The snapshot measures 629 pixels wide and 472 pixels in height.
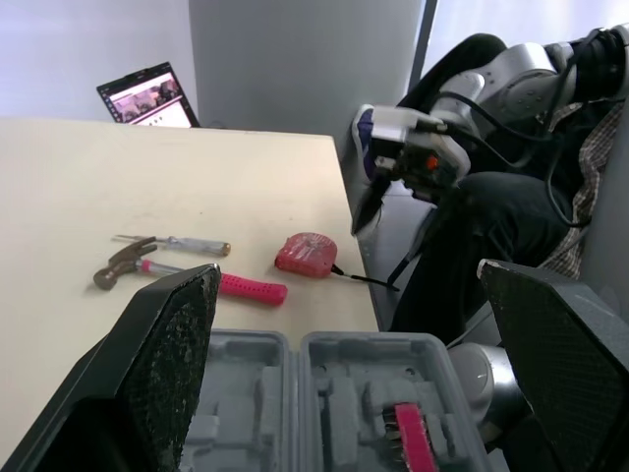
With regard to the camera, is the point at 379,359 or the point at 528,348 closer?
the point at 528,348

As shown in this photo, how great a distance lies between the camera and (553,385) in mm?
74

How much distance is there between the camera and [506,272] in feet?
0.305

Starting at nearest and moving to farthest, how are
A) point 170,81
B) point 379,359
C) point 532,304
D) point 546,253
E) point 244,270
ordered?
point 532,304, point 379,359, point 244,270, point 546,253, point 170,81

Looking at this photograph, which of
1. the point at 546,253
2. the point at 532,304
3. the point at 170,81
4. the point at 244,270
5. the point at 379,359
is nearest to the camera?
the point at 532,304

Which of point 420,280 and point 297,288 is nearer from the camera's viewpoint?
point 297,288

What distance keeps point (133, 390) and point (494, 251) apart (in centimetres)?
74.3

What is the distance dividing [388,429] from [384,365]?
0.050m

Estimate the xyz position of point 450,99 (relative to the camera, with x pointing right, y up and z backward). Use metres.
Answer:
(0.126, 0.133, -0.368)

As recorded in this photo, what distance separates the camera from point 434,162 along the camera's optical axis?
345 mm

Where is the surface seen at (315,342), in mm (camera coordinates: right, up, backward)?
(-2, -79, -294)

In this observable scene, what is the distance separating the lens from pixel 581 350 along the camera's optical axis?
6.6 cm

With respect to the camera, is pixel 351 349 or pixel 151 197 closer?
pixel 351 349

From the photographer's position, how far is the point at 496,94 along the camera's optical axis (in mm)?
346

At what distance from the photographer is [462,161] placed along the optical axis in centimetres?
34.7

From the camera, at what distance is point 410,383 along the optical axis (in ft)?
0.895

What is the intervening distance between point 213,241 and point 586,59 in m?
0.378

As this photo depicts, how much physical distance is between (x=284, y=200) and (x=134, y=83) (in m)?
0.618

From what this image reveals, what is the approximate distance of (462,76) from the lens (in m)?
0.376

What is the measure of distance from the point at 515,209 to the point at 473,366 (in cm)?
43.0

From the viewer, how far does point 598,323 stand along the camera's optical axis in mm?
66

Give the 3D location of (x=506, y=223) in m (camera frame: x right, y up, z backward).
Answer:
(0.340, 0.028, -0.698)

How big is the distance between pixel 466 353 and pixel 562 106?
0.244 meters
